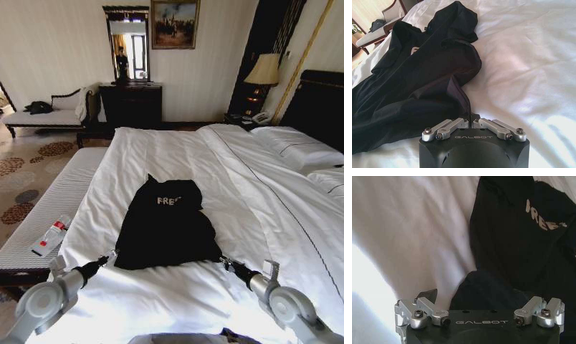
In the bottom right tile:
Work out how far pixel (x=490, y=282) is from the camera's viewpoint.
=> 0.259 metres
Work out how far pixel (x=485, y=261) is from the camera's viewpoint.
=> 0.277 metres
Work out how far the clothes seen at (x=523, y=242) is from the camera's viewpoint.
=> 0.408 metres
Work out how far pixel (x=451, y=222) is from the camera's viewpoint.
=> 0.281 metres
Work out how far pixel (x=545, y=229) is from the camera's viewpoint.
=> 0.562 metres
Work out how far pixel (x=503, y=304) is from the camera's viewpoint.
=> 0.259 metres
